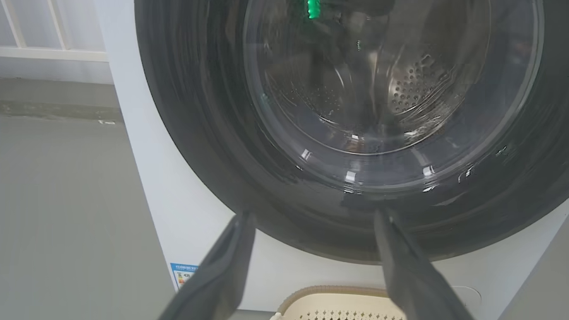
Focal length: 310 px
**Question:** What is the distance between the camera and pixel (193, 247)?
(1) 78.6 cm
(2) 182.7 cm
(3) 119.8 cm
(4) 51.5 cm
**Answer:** 4

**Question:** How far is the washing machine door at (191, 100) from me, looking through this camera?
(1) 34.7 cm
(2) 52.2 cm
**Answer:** 1

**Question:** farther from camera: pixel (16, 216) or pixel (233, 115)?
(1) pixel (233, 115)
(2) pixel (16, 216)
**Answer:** 2

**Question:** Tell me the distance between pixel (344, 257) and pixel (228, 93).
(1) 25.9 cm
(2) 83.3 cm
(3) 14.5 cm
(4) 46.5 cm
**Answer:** 1

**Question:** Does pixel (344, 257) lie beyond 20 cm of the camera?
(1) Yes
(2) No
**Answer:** 1

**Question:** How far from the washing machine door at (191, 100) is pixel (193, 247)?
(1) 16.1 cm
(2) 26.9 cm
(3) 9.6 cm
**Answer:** 2

